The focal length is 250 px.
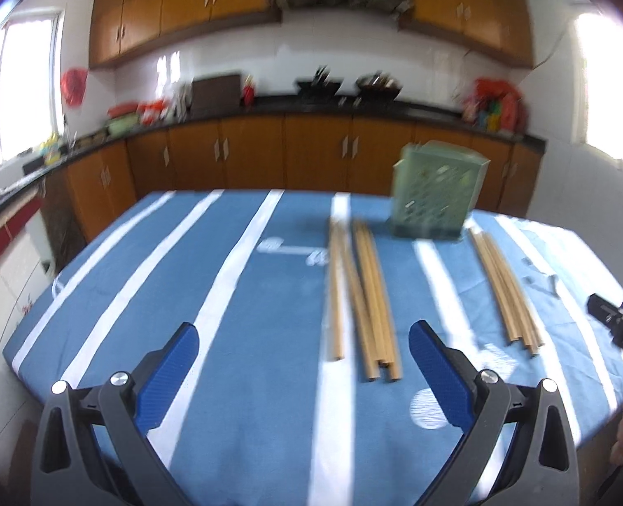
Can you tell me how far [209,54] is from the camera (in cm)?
147.6

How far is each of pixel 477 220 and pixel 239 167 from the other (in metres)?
1.384

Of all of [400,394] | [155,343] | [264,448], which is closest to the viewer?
[264,448]

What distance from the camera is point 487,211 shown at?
5.113 ft

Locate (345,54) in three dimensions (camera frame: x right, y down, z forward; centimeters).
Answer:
(27.0, -152.5, 149.8)

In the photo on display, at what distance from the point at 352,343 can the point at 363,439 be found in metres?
0.092

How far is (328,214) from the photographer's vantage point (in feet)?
1.411

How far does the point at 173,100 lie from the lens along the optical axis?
1603mm

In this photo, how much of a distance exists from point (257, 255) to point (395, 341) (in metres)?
0.204

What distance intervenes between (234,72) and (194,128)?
69.3 centimetres

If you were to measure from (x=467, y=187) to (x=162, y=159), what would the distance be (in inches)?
68.90

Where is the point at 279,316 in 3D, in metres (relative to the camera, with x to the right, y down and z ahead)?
(-0.031, 0.063, 0.245)

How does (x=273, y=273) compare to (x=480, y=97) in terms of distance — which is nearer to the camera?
(x=273, y=273)

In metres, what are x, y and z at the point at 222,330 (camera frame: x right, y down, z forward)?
(-0.086, 0.075, 0.226)

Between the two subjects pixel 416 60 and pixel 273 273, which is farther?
pixel 416 60

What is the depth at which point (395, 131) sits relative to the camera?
132.1 cm

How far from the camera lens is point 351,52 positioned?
148.5 centimetres

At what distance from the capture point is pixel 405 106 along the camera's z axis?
169.9 centimetres

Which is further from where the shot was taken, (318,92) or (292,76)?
(292,76)

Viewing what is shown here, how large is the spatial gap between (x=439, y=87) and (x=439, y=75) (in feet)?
0.391

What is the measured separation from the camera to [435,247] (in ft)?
1.167

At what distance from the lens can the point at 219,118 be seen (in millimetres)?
1294

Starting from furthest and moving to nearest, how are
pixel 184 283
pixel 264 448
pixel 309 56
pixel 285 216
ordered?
1. pixel 309 56
2. pixel 285 216
3. pixel 184 283
4. pixel 264 448
